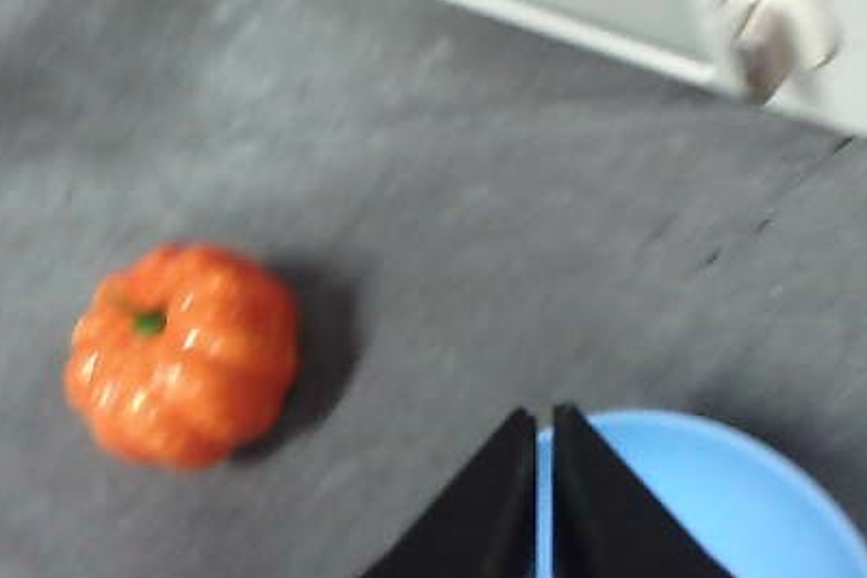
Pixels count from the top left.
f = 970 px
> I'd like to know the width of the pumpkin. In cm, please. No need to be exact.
8 centimeters
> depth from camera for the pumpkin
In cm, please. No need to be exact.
34 centimeters
